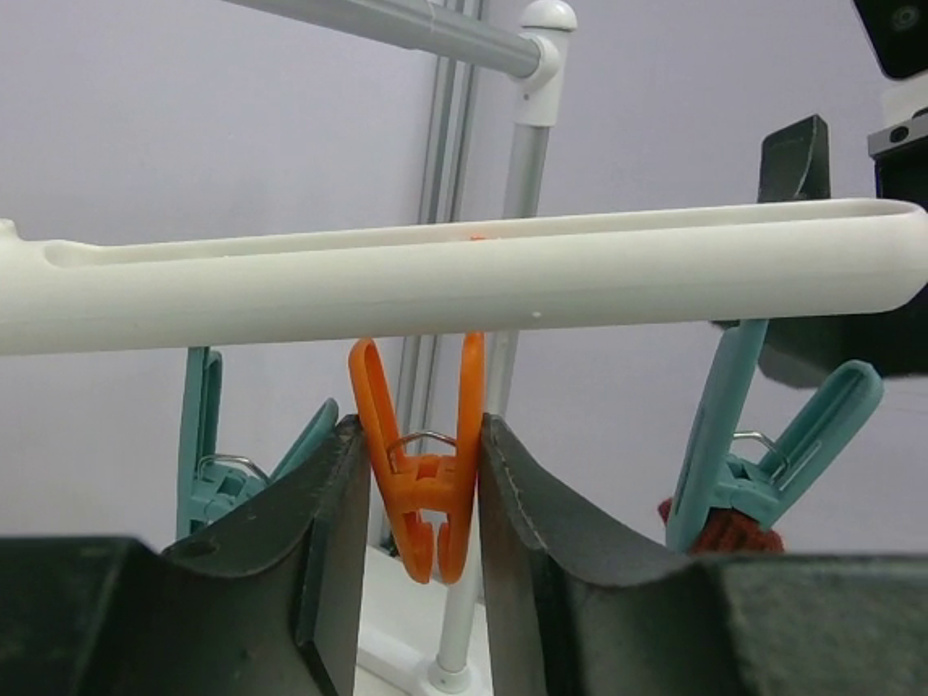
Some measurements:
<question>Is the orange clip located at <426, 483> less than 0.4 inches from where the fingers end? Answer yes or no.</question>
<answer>no</answer>
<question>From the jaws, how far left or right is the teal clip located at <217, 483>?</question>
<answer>left by 1.7 inches</answer>
